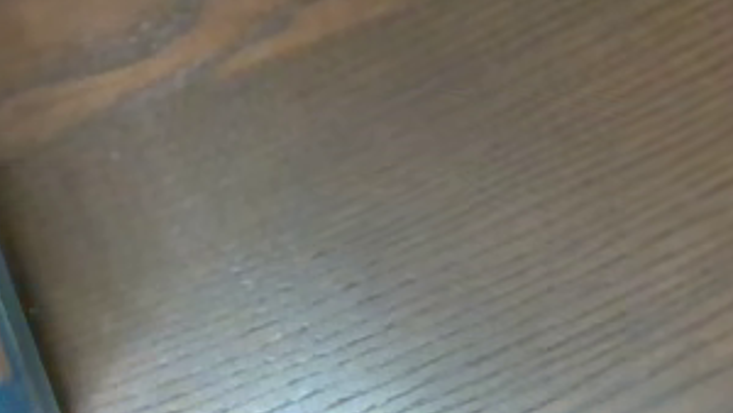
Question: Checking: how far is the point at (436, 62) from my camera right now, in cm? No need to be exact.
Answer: 24

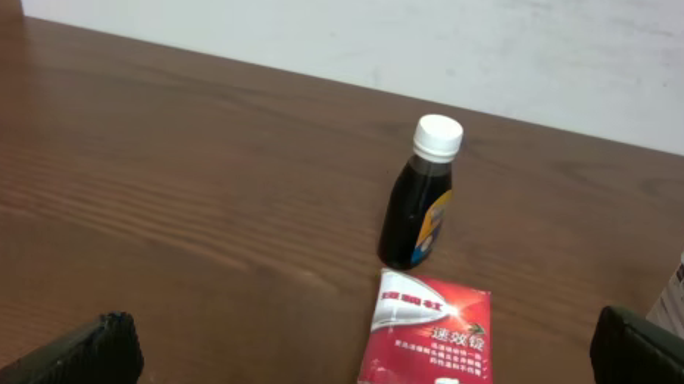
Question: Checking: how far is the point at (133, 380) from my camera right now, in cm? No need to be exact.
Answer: 10

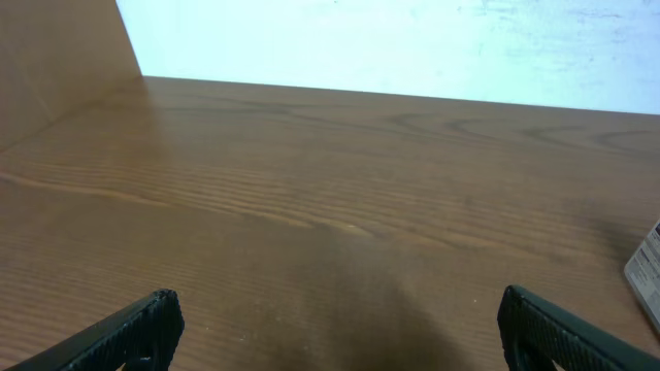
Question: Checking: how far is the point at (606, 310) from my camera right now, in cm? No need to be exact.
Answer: 26

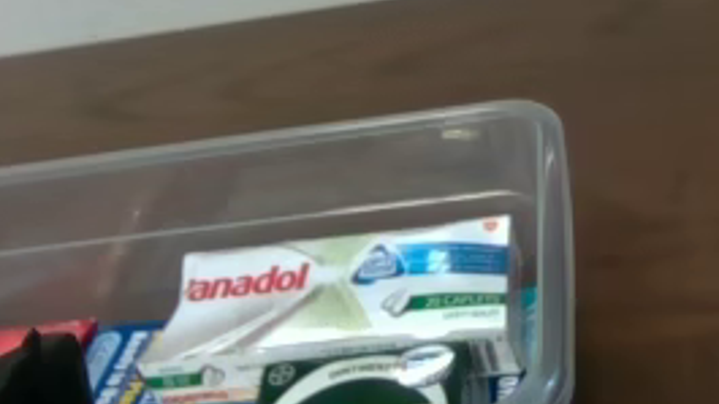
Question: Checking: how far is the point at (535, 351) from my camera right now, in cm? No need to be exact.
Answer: 25

